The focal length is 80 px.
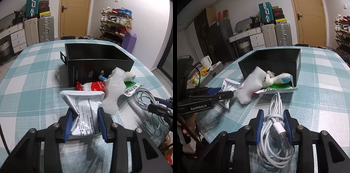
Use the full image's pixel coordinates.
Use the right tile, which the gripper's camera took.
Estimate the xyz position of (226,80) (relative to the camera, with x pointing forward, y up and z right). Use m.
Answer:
(0.220, 0.018, -0.106)

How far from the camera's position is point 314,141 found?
0.054 meters

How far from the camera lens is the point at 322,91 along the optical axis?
0.577ft

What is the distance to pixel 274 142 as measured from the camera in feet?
0.387

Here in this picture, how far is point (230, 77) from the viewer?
0.365 m

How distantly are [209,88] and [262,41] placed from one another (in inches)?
79.14

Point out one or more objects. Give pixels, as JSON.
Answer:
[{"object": "coiled white charging cable", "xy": [276, 126]}]

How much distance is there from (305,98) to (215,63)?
3341 millimetres

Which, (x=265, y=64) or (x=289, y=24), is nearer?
(x=265, y=64)

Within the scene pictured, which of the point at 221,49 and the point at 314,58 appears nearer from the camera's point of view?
the point at 314,58

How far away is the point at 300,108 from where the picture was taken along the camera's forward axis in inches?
6.24

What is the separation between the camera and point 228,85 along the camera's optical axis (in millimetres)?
220

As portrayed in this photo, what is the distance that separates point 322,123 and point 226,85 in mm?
254

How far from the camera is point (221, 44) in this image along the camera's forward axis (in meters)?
2.056

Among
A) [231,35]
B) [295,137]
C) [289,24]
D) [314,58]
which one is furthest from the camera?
[231,35]

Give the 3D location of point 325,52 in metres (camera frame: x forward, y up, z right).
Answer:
(0.380, 0.228, 0.390)

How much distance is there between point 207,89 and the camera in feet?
0.597

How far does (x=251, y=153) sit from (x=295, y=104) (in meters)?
0.140
